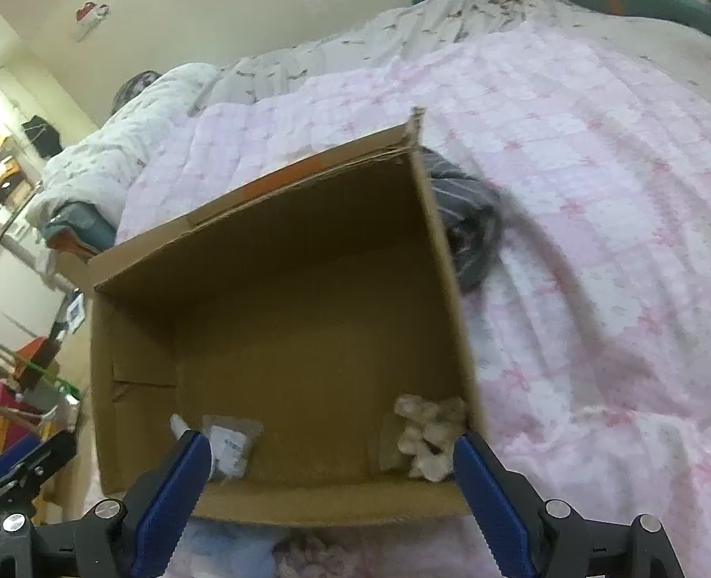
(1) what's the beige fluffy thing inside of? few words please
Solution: an open cardboard box
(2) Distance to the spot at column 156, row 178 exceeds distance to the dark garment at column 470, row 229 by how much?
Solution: by 34.3 cm
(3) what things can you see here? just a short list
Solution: cardboard box, small packet, beige fluffy thing, patterned bedding, dark striped cloth
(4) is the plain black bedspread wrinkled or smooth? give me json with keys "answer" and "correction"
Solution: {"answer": "wrinkled", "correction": "the bedspread isn't plain black, it's pink and white with a pattern"}
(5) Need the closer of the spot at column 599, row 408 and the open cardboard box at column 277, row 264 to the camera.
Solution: It looks like the spot at column 599, row 408 is nearer.
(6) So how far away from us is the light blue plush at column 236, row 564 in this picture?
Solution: It's about 17.6 cm away.
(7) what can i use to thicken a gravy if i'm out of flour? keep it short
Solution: cornstarch mixed with cold water
